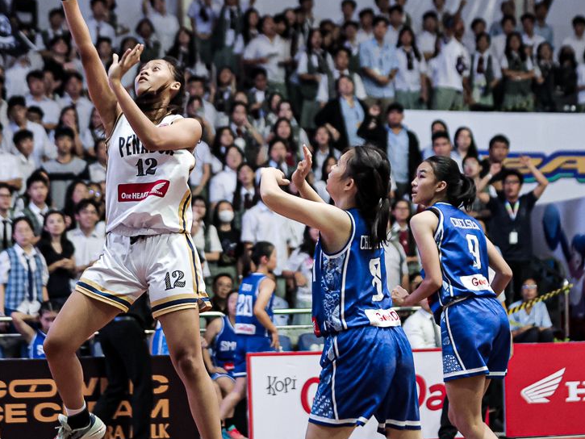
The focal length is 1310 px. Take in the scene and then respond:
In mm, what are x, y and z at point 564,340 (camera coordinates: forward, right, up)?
(15110, 3090, -1377)

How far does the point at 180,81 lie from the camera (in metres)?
6.80

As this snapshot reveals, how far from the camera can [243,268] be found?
1383 cm

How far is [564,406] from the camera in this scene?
45.1ft

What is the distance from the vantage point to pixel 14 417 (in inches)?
479

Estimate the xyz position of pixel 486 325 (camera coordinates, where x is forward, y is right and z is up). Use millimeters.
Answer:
(7766, 1134, -620)

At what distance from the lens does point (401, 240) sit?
15.2 m

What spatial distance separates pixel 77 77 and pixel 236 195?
8.62ft

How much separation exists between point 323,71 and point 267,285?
20.2ft

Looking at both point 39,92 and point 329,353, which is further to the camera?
point 39,92

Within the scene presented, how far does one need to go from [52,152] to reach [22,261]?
9.30 feet

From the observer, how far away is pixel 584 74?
65.4ft

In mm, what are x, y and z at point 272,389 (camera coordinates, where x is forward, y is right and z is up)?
(12558, -194, -1616)

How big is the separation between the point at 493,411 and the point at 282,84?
6345mm

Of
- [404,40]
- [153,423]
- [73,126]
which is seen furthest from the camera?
[404,40]

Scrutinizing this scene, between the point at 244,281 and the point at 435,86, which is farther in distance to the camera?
the point at 435,86

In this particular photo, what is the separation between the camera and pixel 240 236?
49.5 feet

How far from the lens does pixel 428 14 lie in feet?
66.0

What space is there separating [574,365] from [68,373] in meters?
8.35

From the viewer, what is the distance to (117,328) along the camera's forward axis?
12.0 m

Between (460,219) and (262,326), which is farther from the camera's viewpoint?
(262,326)

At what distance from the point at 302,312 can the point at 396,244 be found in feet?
6.30

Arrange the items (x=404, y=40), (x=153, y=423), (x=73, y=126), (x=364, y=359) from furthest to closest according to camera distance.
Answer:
(x=404, y=40), (x=73, y=126), (x=153, y=423), (x=364, y=359)
